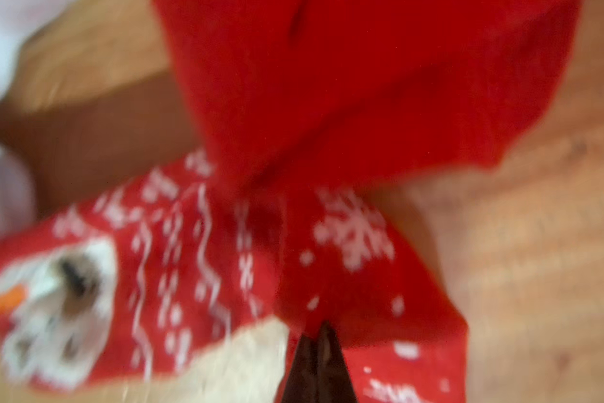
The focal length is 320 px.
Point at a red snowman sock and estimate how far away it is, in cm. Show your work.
Position in the image: (176, 283)
Endpoints: (162, 375), (201, 150)
Size in the image = √((201 − 162)² + (375 − 150)²) = 228 px
Real size ≈ 8.7 cm
Depth = focal length × real size / size in the image = 320 × 8.7 / 228 = 12.2 cm
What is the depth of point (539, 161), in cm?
10.3
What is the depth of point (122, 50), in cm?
10.8
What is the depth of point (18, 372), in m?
0.130
